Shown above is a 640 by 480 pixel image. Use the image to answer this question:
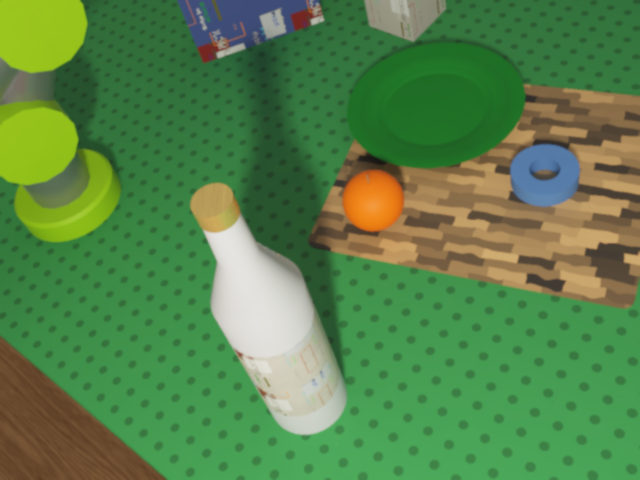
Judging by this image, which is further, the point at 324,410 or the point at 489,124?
the point at 489,124

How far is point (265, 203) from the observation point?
0.94m

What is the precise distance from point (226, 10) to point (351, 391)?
55.7 centimetres

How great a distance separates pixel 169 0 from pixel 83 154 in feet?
1.14

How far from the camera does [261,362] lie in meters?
0.65

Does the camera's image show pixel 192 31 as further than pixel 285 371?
Yes

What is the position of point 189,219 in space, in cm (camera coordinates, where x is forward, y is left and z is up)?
(95.2, 15.3, 2.4)

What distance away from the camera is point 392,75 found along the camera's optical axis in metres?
1.01

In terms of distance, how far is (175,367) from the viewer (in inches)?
32.76

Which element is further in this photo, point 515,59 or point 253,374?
point 515,59

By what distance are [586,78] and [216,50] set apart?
0.49m

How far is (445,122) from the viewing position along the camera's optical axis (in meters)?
0.95

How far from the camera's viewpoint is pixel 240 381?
2.646ft

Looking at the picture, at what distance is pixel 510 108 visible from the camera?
36.71 inches

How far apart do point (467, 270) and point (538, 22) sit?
0.39m

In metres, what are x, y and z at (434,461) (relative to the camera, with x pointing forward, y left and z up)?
(0.717, -0.101, -0.196)

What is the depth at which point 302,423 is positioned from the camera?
0.74 m
